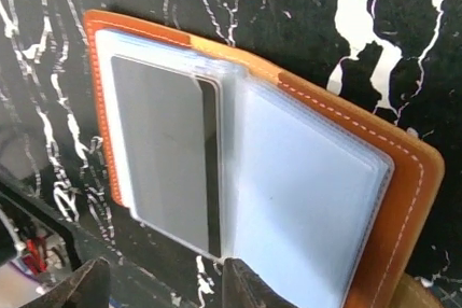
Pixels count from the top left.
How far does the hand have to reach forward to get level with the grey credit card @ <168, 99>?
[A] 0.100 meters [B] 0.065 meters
B

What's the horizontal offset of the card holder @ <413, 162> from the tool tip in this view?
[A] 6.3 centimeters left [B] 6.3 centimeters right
B

